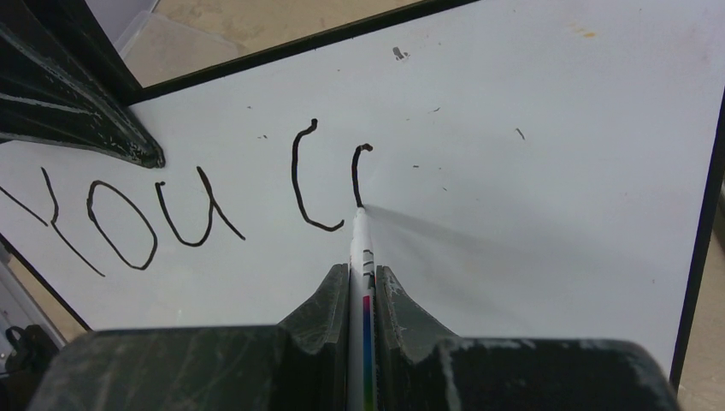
distance camera point (2, 181)
1) 11 cm
2) 22 cm
2)
Need depth of point (489, 47) from the camera.
1) 9 cm
2) 4 cm
3) 14 cm
4) 6 cm
3)
Estimate the camera's range to point (696, 232).
1) 17 cm
2) 10 cm
1)
depth check: point (300, 148) beyond point (23, 392)?
1) No
2) Yes
1)
distance point (300, 148) and point (696, 232)
1) 19 cm
2) 13 cm
1)
Does the gap between the lens and point (453, 202) exceed 38 cm?
1) Yes
2) No
2)
what is distance of point (548, 98) to the camera
1) 28 cm
2) 54 cm
3) 15 cm
3)
How far apart are point (2, 181) and point (489, 47) in real space, point to point?
1) 29 cm
2) 15 cm
1)
